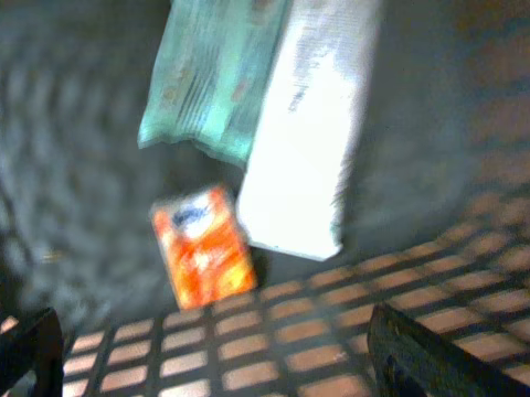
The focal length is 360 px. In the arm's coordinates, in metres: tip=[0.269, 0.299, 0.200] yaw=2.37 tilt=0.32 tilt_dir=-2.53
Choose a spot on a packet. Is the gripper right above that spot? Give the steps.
Packet: pixel (202, 247)
Spot straight below the gripper: (203, 221)
Gap right in the picture ≈ 0.000 m
Gap up in the picture ≈ -0.018 m
Picture right, in the arm's axes = (cos(yaw), sin(yaw)) = (cos(2.37), sin(2.37)) = (-0.717, 0.697)
Picture up, in the arm's axes = (-sin(yaw), cos(yaw)) = (-0.697, -0.717)
Move = gap right · picture right + gap up · picture up = 0.000 · (-0.717, 0.697) + (-0.018) · (-0.697, -0.717) = (0.013, 0.013) m
New position = tip + move = (0.269, 0.299) + (0.013, 0.013) = (0.282, 0.312) m
Length of the move = √(0.013² + 0.013²) = 0.018 m
Lined up (within 0.02 m)? 0.018 < 0.02, so yes
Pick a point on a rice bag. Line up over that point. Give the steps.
Rice bag: pixel (220, 39)
Spot straight below the gripper: (203, 221)
Gap right in the picture ≈ 0.010 m
Gap up in the picture ≈ 0.110 m
Picture right, in the arm's axes = (cos(yaw), sin(yaw)) = (cos(2.37), sin(2.37)) = (-0.717, 0.697)
Picture up, in the arm's axes = (-sin(yaw), cos(yaw)) = (-0.697, -0.717)
Move = gap right · picture right + gap up · picture up = 0.010 · (-0.717, 0.697) + 0.110 · (-0.697, -0.717) = (-0.084, -0.072) m
New position = tip + move = (0.269, 0.299) + (-0.084, -0.072) = (0.185, 0.227) m
Length of the move = √((-0.084)² + (-0.072)²) = 0.111 m
Lined up already (within 0.02 m)? 0.111 ≥ 0.02, so no
